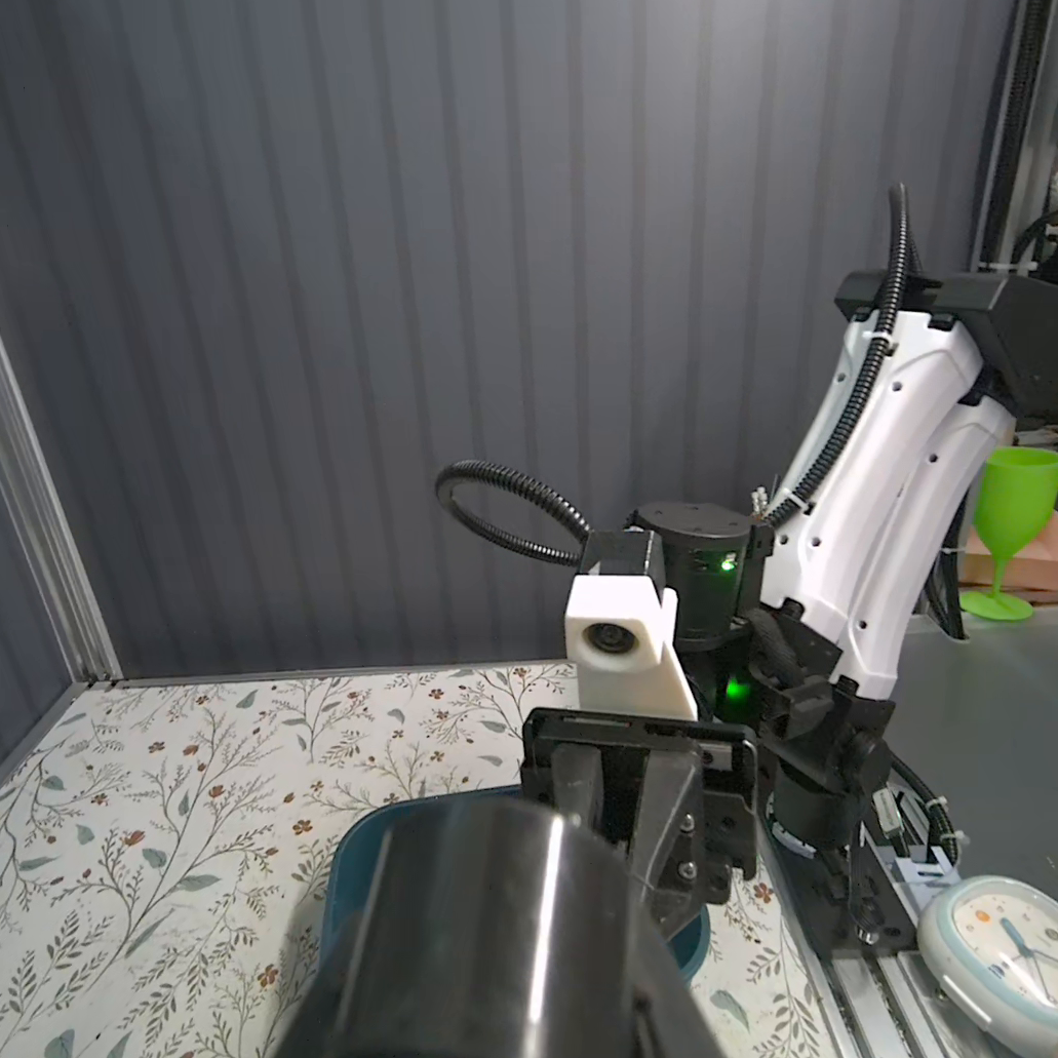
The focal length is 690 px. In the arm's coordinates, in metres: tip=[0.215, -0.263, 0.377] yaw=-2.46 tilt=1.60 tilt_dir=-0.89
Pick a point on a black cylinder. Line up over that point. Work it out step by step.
Black cylinder: pixel (481, 1039)
Where the gripper would land: below the image
Gap right in the image: about 0.004 m
Gap up in the image: about -0.029 m (measured parallel to the ground, though from here the point appears above the landing spot)
Image right, in the arm's axes = (cos(yaw), sin(yaw)) = (cos(-2.46), sin(-2.46)) = (-0.777, -0.630)
Image up, in the arm's axes = (-sin(yaw), cos(yaw)) = (0.630, -0.777)
Move = gap right * image right + gap up * image up = 0.004 * (-0.777, -0.630) + (-0.029) * (0.630, -0.777) = (-0.021, 0.020) m
Target = tip + move = (0.215, -0.263) + (-0.021, 0.020) = (0.194, -0.243) m
Distance to move = sqrt((-0.021)^2 + 0.020^2) = 0.029 m
Already lined up (within 0.02 m)? 0.029 >= 0.02, so no
